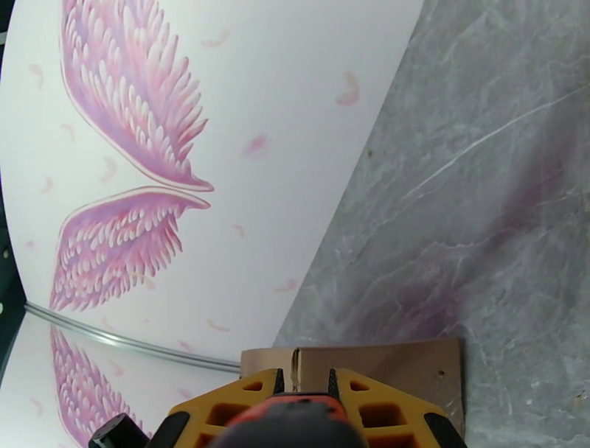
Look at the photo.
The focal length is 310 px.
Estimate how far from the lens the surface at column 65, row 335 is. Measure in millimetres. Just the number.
774
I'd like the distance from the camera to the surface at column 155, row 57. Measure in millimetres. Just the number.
464
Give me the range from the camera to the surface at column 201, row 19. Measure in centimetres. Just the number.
43.8
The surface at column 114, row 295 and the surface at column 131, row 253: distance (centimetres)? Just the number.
19.0
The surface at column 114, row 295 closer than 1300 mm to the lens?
yes
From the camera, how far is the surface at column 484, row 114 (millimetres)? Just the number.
287
